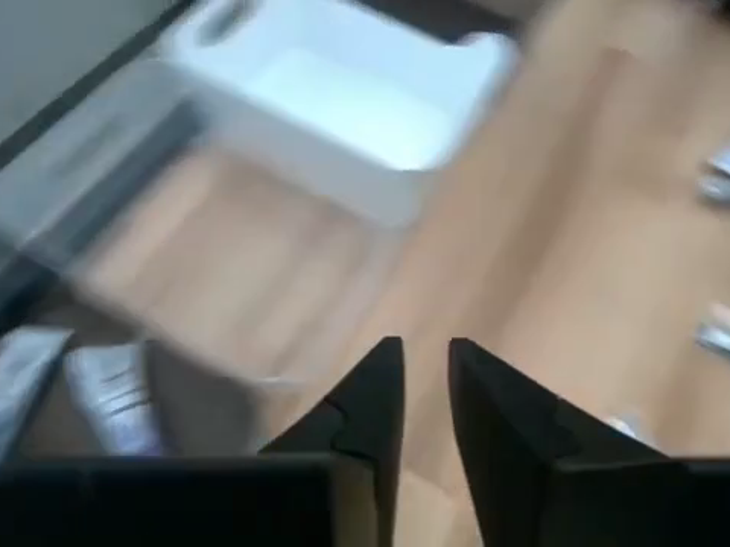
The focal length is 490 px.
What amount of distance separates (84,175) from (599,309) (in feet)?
1.141

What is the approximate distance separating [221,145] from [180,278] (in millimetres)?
110

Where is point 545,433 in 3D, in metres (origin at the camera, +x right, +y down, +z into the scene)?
(0.024, 0.021, 0.064)

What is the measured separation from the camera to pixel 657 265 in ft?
1.141

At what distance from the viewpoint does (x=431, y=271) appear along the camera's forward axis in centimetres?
34.0

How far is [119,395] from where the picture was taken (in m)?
0.274

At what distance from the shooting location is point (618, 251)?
1.152 feet

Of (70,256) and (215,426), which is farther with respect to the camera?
(70,256)

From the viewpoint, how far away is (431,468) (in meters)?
0.285

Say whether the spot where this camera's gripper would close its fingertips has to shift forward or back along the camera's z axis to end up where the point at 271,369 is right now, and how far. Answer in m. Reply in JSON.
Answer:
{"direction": "forward", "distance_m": 0.199}

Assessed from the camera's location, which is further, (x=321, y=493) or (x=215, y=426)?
(x=215, y=426)

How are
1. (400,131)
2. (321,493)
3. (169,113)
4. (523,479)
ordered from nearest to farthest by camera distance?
(321,493), (523,479), (169,113), (400,131)

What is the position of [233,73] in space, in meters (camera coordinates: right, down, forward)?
(-0.101, -0.154, 0.383)

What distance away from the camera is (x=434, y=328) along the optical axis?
12.70 inches

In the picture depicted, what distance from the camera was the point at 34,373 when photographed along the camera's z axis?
28.5 cm

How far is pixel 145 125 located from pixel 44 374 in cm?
16.9

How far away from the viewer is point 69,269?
0.329 m

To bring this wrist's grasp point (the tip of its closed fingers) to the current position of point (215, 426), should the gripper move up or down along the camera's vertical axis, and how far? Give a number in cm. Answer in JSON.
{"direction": "down", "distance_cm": 7.0}

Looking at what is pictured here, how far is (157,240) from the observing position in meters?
0.343

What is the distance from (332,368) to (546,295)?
15.4 centimetres

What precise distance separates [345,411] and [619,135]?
1.355 feet

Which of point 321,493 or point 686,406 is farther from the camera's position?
point 686,406

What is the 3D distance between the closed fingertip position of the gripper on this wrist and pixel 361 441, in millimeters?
48

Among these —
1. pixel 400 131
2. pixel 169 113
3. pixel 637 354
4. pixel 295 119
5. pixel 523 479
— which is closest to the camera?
pixel 523 479

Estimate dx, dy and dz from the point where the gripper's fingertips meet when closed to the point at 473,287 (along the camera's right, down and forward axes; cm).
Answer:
(6.1, -1.0, 22.7)

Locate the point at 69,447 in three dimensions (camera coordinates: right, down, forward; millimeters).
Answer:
(-167, 99, 282)

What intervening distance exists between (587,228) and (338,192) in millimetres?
186
